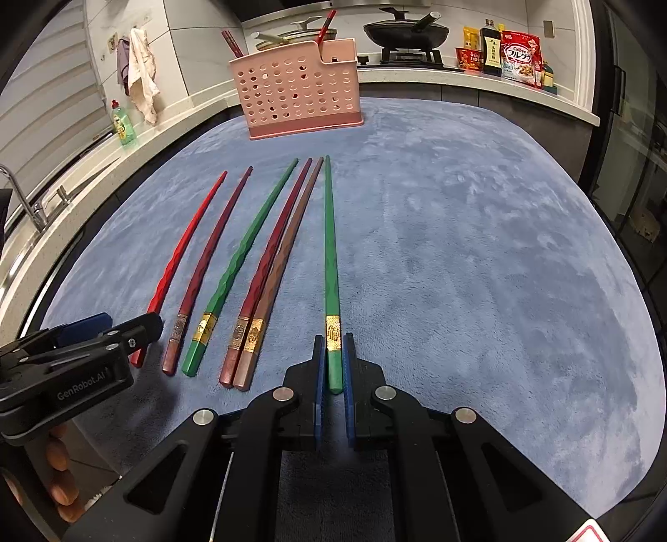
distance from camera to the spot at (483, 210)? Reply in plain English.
Roughly 0.179 meters from the viewpoint.
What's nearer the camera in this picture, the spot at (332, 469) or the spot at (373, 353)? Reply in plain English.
The spot at (332, 469) is in front.
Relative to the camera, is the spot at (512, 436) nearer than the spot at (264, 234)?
Yes.
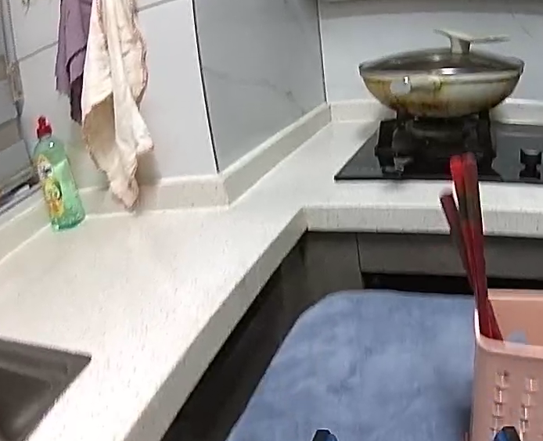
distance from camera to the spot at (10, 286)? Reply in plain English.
Roughly 0.736 meters from the viewpoint.
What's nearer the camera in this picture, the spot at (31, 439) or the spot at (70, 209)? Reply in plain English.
The spot at (31, 439) is in front.
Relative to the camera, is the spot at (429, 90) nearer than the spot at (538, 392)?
No.
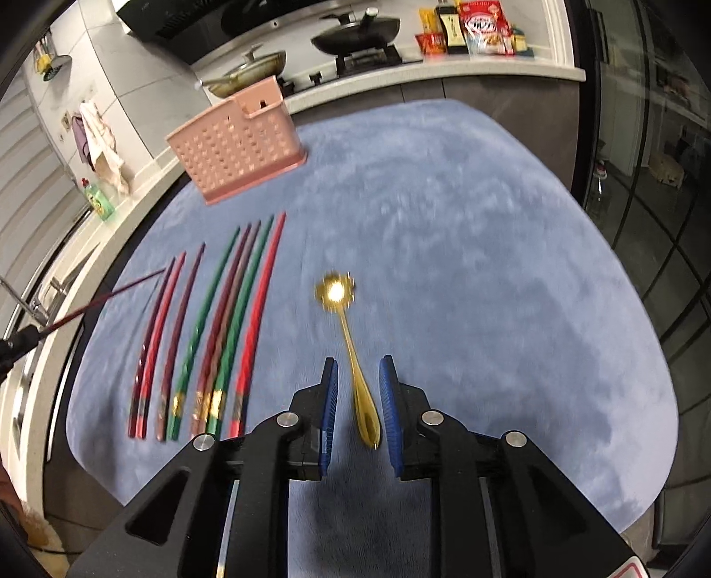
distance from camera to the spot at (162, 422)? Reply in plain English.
Roughly 0.165 meters from the viewpoint.
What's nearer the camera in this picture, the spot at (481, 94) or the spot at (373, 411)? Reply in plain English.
The spot at (373, 411) is in front.
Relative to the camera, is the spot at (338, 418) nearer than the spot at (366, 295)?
Yes.
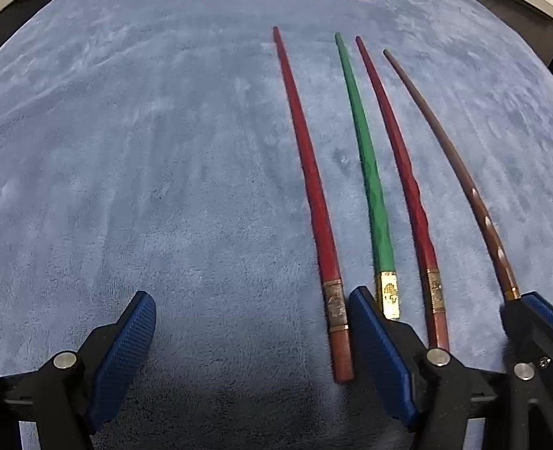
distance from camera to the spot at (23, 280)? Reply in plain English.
Roughly 0.110 meters from the viewpoint.
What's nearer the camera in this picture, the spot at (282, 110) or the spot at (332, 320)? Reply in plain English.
The spot at (332, 320) is in front.
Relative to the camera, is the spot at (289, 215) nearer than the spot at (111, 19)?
Yes.
